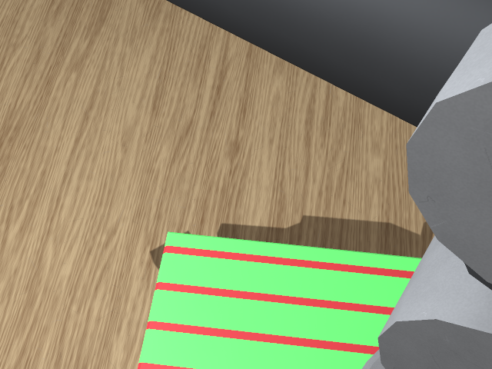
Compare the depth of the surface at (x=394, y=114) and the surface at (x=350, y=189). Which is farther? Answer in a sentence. Of the surface at (x=394, y=114) and the surface at (x=350, y=189), the more distant from the viewpoint is the surface at (x=350, y=189).
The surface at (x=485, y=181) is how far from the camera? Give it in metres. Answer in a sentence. Relative to the camera, the surface at (x=485, y=181) sits at a depth of 0.19m.
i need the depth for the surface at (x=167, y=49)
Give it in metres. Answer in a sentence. The surface at (x=167, y=49) is at a depth of 1.58m.
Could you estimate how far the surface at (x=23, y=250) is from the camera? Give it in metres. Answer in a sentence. The surface at (x=23, y=250) has a depth from the camera of 1.29m.
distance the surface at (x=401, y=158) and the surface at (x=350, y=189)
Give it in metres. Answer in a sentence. The vector from the surface at (x=401, y=158) to the surface at (x=350, y=189) has a length of 0.12m.
